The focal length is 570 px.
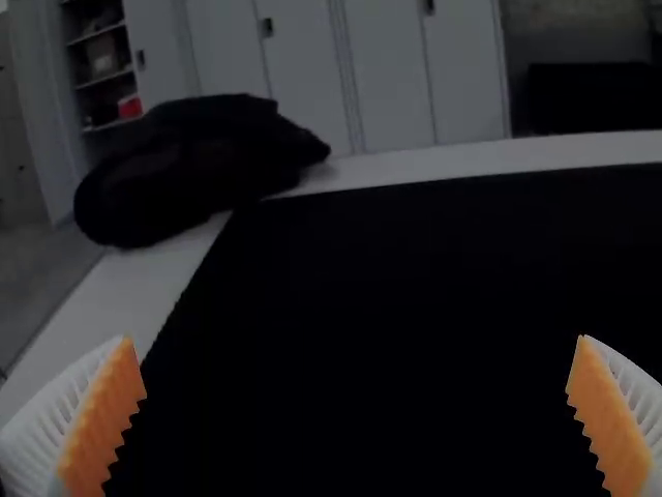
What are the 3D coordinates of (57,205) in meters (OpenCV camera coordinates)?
(-2.350, -0.411, 3.810)

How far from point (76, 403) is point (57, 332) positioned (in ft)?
1.98

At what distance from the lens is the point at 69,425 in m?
0.09

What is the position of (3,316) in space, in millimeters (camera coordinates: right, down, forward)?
(-2160, 348, 2770)

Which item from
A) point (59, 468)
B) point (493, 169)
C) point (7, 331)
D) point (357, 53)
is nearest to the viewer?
point (59, 468)

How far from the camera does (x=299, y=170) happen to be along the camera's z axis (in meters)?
1.08

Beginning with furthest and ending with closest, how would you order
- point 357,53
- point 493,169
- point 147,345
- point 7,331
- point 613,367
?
point 357,53, point 7,331, point 493,169, point 147,345, point 613,367

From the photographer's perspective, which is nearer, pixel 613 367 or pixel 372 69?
pixel 613 367

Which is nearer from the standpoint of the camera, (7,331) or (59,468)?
(59,468)

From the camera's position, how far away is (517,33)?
12.442 feet

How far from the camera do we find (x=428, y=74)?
349.9cm

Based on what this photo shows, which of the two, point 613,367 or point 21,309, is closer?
point 613,367

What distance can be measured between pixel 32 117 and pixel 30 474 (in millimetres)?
4221

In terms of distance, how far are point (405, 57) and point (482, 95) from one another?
0.56 metres

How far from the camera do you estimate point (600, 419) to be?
0.11 metres

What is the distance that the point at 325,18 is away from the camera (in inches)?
132.07

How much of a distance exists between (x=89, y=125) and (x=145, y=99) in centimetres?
102.0

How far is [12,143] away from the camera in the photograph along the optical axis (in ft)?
12.17

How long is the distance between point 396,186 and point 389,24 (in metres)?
2.84

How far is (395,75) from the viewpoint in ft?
11.54

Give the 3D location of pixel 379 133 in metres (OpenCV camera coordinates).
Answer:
(0.119, -0.831, 3.712)

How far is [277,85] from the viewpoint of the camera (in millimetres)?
3582

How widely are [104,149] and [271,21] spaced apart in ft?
6.03
